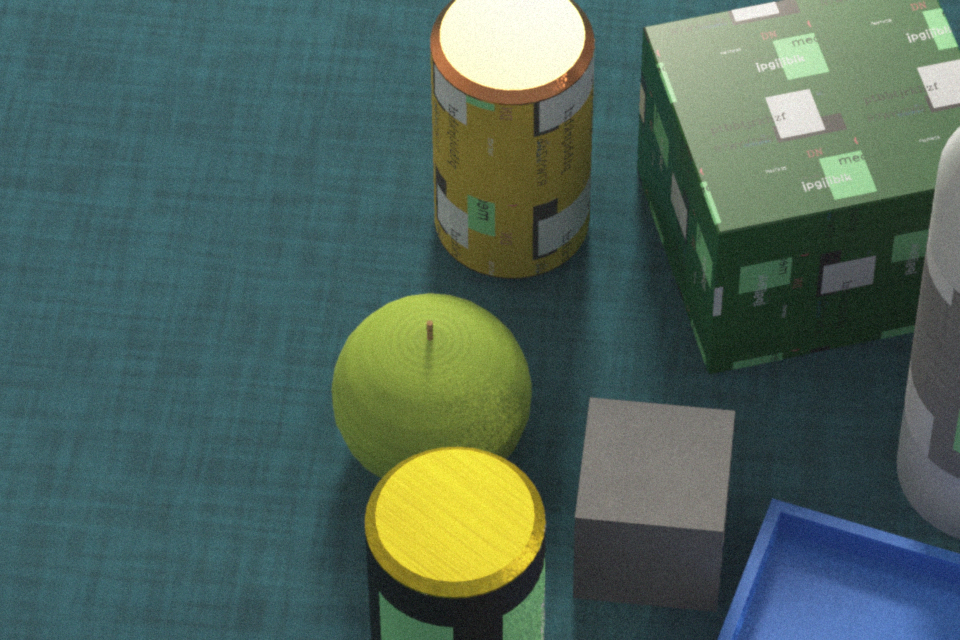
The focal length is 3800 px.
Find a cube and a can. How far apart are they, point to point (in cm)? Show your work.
Cube: at (652, 504), depth ≈ 146.5 cm
Can: at (512, 133), depth ≈ 152.1 cm
Difference in the image plane ≈ 15.5 cm
Depth difference = 152.1 - 146.5 = 5.6 cm
Distance = √(difference in the image plane² + depth difference²) = √(15.5² + 5.6²) = 16.5 cm
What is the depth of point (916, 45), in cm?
155.4
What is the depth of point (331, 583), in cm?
151.2
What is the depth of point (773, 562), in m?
1.513
